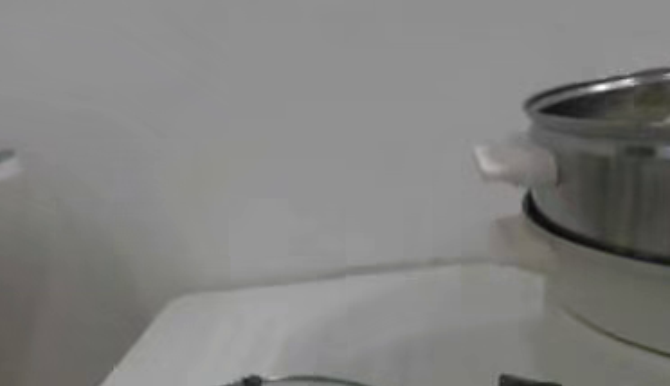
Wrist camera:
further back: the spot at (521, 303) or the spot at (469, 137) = spot at (469, 137)
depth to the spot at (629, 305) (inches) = 13
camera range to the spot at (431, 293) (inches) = 26
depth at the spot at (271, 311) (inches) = 27
